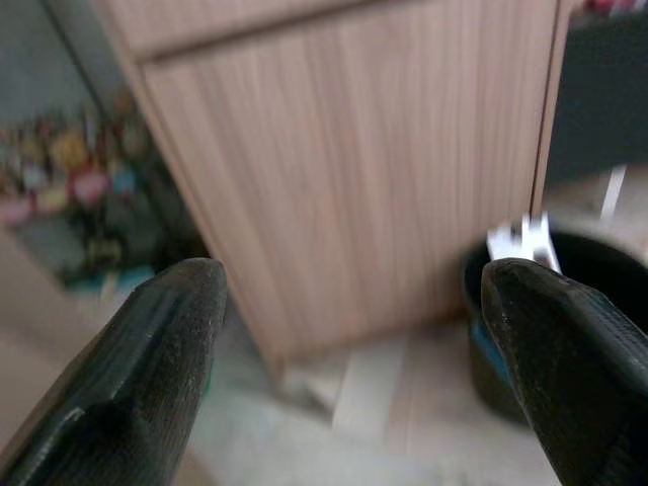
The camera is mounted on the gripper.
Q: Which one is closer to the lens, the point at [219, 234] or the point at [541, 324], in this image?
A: The point at [541, 324].
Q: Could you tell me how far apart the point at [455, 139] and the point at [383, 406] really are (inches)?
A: 21.5 inches.
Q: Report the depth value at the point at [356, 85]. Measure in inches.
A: 21.8 inches.
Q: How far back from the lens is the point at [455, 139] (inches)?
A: 24.8 inches.
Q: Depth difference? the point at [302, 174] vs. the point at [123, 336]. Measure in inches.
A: 21.8 inches.
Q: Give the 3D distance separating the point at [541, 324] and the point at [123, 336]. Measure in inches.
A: 2.9 inches.
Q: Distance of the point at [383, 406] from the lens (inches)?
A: 33.2 inches.
